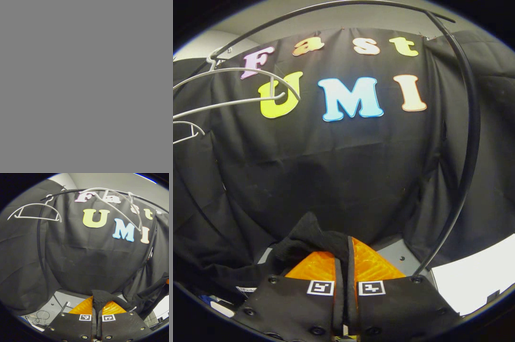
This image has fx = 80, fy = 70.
Question: I'm trying to figure out how much farther back the surface at (70, 283) is than the surface at (51, 233). Any idea? Use meters.
Answer: 0.194 metres

Question: What's the distance from my viewpoint to the surface at (160, 260)? Use meters.
Answer: 0.661 metres

Question: Please tell me whether the surface at (53, 274) or the surface at (138, 256) is farther from the camera.
Answer: the surface at (53, 274)

Question: depth from camera for the surface at (124, 267)
Use meters.
Answer: 0.889 metres

Question: In three-dimensional space, how far apart are the surface at (138, 288) and the surface at (70, 283)? Use meters.
Answer: 1.110 metres

Question: What's the camera's distance to the surface at (138, 288)? Use meters.
Answer: 0.905 metres

Question: How far is the surface at (53, 274) away from the surface at (124, 267)? Use meters.
Answer: 1.023 metres

